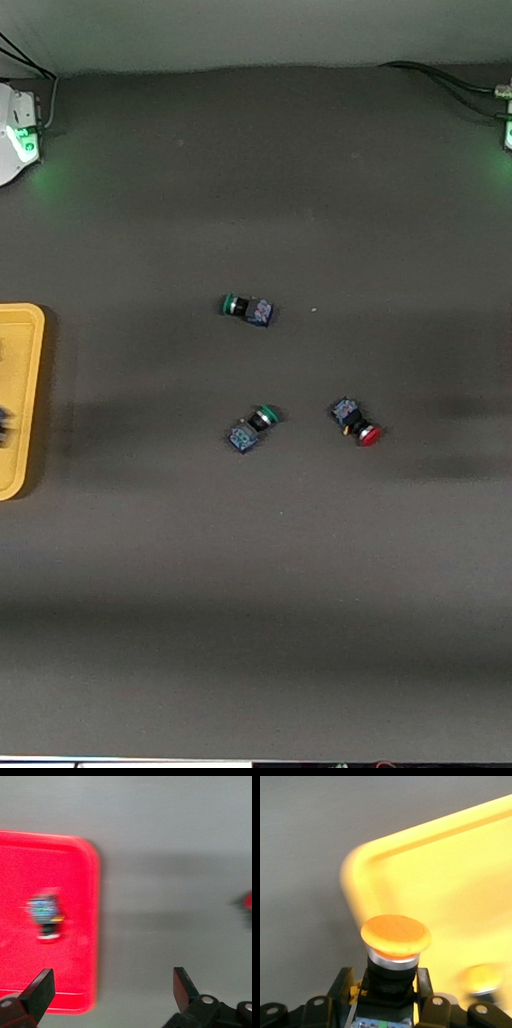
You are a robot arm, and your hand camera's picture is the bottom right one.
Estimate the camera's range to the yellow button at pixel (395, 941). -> 128 millimetres
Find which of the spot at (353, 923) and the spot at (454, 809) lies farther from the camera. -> the spot at (353, 923)
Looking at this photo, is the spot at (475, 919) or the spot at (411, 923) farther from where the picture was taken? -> the spot at (475, 919)
